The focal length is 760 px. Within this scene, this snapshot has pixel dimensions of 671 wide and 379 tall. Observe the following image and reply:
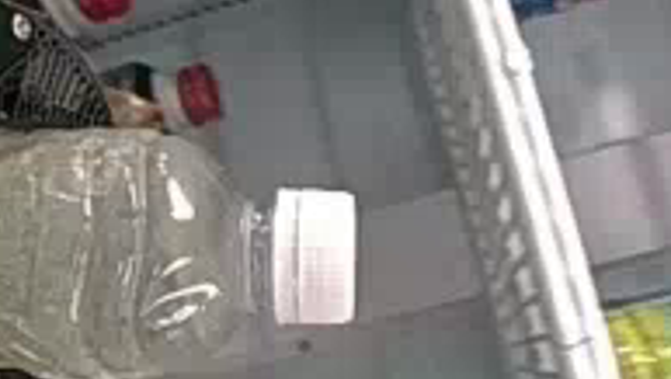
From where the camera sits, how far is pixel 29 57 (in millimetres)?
159

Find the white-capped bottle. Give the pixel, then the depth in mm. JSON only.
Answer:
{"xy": [78, 255], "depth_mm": 145}

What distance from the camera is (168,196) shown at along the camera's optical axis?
0.496 feet

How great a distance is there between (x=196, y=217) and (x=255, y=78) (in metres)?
0.502

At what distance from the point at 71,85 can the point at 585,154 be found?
0.465 m

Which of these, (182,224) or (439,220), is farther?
(439,220)

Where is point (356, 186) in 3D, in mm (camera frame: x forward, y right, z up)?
(613, 17, 2)

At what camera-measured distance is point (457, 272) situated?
0.563m

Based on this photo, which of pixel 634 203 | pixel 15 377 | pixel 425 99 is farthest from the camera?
pixel 425 99

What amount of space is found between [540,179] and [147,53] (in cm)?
49.5

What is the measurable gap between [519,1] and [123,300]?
350mm

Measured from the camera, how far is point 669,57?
59.0cm

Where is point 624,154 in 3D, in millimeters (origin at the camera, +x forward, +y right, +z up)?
(559, 215, 25)

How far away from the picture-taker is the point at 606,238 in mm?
549

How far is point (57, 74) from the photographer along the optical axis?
16.8 cm

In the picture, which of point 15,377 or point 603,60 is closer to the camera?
point 15,377

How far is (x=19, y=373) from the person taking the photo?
0.149 meters

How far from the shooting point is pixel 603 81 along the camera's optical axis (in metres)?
0.594
